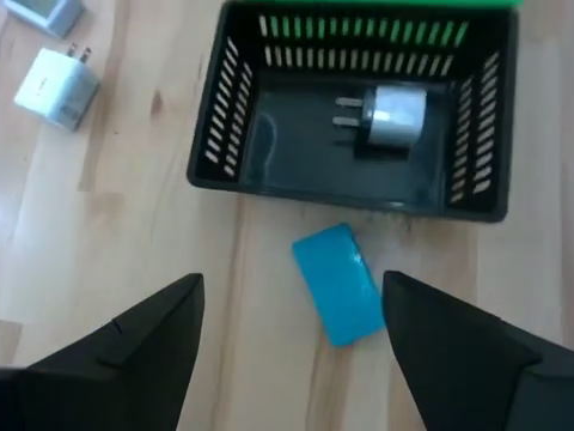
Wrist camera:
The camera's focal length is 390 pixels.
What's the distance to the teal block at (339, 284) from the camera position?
21.8 cm.

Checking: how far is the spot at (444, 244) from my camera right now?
23.3 cm.

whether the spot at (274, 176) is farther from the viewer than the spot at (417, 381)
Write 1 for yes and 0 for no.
1

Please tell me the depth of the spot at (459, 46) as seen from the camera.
22.1 cm.

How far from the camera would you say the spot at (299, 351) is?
22.8 cm.

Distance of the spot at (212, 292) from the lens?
24.0 cm.

